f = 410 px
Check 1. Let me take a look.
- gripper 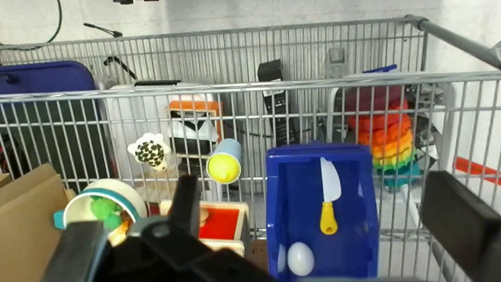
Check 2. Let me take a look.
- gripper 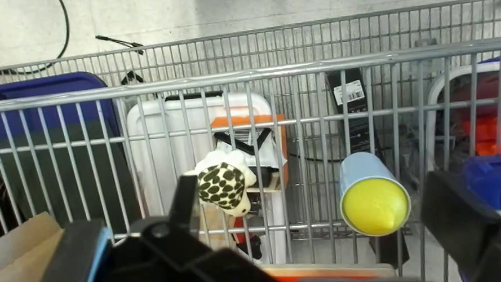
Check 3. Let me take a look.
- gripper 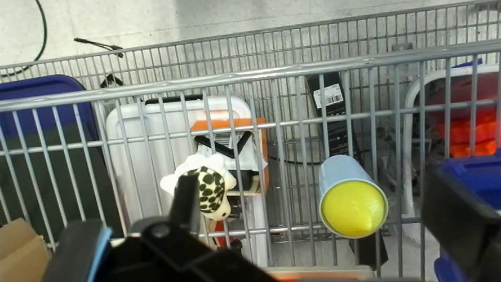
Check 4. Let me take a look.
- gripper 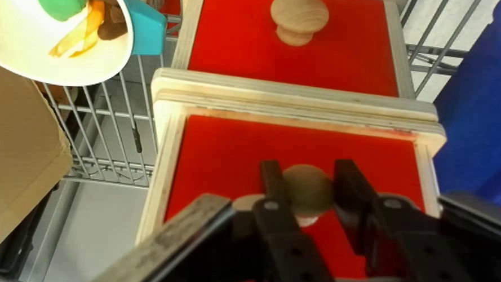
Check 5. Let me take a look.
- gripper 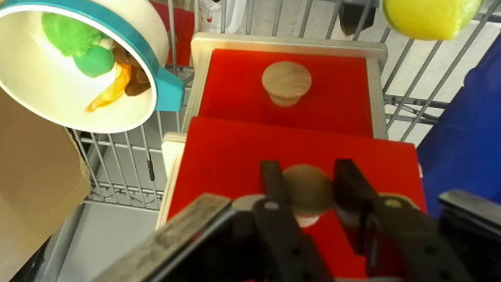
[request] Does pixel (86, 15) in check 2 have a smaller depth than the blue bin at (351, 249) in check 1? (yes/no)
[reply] no
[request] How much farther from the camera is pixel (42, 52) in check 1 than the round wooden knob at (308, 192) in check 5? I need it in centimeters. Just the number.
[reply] 118.5
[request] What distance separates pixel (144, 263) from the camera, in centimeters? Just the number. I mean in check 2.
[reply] 11.0
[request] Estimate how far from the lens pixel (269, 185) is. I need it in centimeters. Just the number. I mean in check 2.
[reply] 75.4
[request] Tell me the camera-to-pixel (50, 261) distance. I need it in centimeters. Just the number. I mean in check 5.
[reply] 100.7
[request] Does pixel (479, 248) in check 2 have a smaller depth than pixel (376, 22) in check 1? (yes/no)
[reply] yes
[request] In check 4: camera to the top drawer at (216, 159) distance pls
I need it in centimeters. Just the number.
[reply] 19.0
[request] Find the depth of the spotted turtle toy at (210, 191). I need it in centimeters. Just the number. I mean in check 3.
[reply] 34.1
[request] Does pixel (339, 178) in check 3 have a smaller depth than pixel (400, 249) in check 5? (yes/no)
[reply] no
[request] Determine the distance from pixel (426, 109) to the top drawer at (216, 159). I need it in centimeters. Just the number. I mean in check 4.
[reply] 10.8
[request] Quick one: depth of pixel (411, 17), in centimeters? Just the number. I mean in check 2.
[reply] 93.6
